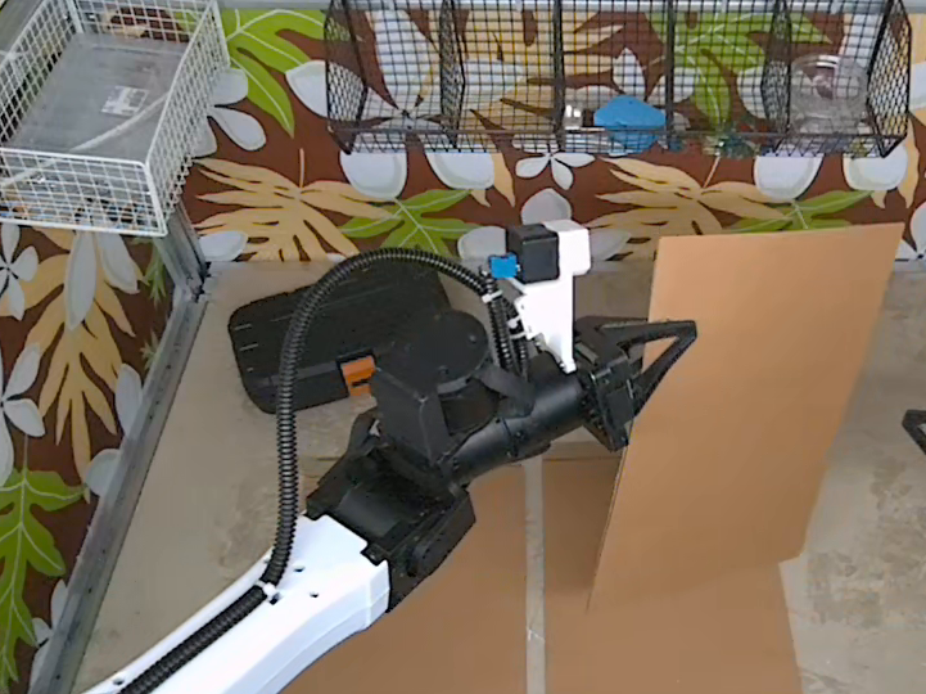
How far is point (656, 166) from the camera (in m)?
1.141
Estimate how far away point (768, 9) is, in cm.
95.0
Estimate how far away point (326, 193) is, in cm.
118.7
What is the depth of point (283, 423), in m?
0.518
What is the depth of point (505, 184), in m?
1.177
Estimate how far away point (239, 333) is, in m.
1.087
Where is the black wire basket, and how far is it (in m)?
(644, 50), 1.011 m
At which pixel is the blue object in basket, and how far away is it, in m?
(632, 125), 0.958 m
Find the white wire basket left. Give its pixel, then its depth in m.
(134, 88), 0.887 m
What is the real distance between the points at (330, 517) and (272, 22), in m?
0.656
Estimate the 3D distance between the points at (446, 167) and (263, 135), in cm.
21.5
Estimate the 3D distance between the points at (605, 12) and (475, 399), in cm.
55.9
